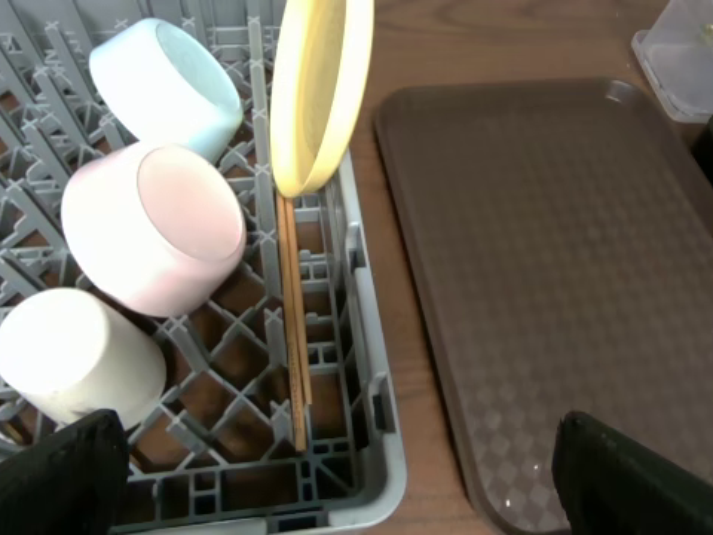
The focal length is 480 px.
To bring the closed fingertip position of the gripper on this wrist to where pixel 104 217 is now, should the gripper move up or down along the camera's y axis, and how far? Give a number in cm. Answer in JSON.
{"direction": "up", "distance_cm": 6.2}

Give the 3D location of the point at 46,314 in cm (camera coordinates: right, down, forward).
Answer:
(-16.3, 2.5, 24.5)

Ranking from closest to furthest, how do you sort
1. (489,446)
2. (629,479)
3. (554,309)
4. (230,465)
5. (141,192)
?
(629,479), (141,192), (230,465), (489,446), (554,309)

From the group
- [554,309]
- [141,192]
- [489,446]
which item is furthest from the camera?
[554,309]

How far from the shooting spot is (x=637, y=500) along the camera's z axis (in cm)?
7.3

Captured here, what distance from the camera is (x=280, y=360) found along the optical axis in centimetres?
33.3

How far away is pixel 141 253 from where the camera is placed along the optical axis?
10.58 inches

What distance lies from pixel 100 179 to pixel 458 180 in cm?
30.1

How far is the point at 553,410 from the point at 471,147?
0.250 metres

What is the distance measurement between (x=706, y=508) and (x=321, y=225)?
346 mm

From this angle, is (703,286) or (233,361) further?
(703,286)

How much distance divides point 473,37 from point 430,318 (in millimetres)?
360

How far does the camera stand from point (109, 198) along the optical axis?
0.268 m

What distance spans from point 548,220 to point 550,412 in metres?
0.171

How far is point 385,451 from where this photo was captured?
9.46 inches

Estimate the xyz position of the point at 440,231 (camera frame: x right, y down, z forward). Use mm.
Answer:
(72, -31, 422)

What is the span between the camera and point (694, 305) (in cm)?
41.1

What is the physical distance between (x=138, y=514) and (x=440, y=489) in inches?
7.70

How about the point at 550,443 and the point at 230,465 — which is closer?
the point at 230,465

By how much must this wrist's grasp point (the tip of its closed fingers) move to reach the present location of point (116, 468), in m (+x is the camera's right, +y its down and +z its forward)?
(-0.045, 0.008, 0.003)

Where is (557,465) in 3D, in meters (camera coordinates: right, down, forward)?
(0.040, 0.039, 0.096)

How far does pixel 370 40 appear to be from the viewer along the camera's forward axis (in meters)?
0.272

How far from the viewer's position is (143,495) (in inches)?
11.86

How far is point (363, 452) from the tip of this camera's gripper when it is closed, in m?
0.205

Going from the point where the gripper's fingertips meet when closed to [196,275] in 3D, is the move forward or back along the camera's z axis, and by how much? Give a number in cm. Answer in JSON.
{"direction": "forward", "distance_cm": 19.3}

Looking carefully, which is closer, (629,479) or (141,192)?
(629,479)

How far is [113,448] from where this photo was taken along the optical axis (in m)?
0.096
